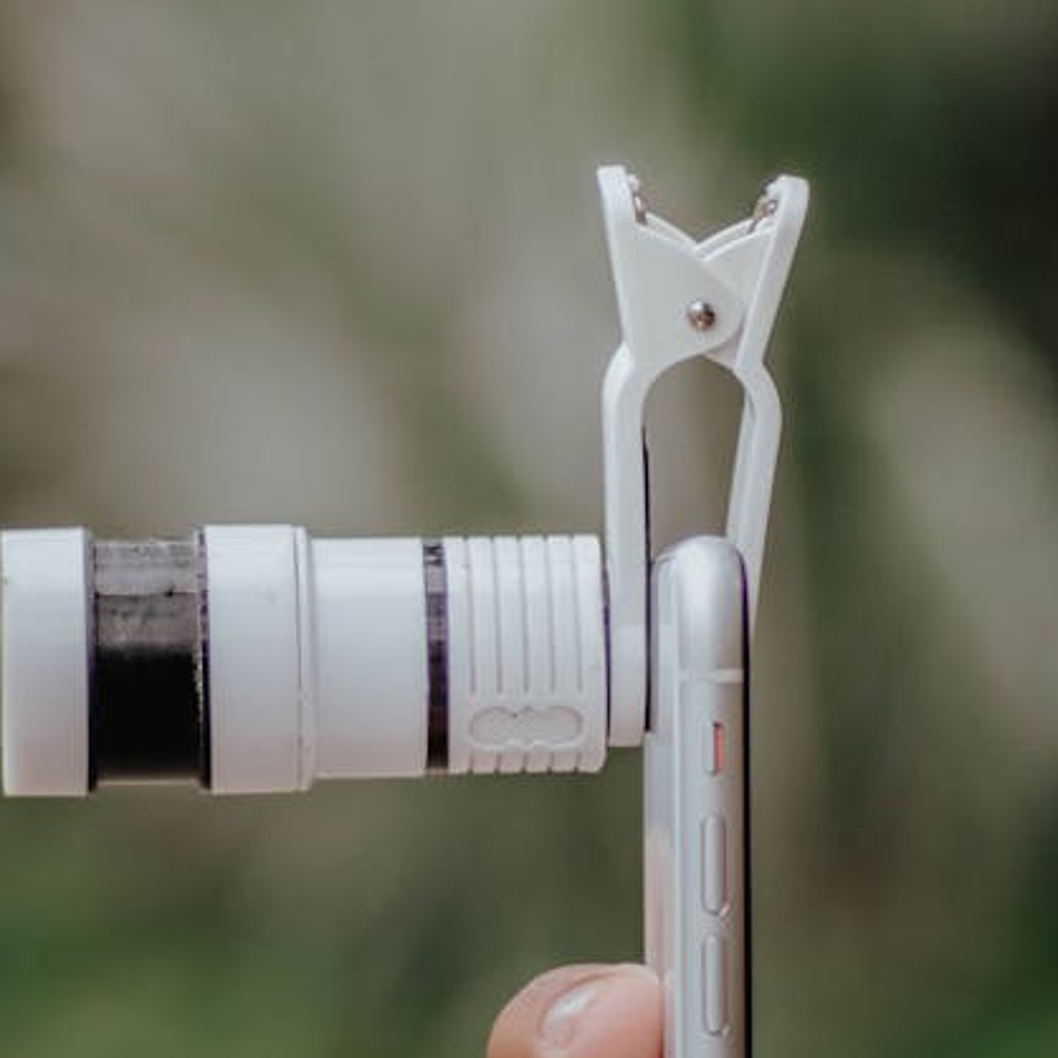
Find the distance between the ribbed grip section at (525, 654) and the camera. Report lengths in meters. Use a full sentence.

The ribbed grip section at (525, 654) lies at roughly 0.344 meters from the camera.

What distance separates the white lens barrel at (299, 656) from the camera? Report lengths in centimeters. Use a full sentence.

The estimated depth of the white lens barrel at (299, 656) from the camera is 34.4 centimeters.

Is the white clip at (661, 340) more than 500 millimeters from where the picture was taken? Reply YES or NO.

NO.

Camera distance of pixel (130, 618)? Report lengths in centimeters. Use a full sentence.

From the viewpoint of this photo, pixel (130, 618) is 34.3 centimeters away.

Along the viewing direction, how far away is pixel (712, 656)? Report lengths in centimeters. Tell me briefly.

The camera sees pixel (712, 656) at a depth of 33.8 centimeters.

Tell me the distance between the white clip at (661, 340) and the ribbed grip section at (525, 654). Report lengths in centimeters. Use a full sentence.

The distance separating the white clip at (661, 340) and the ribbed grip section at (525, 654) is roughly 3.9 centimeters.

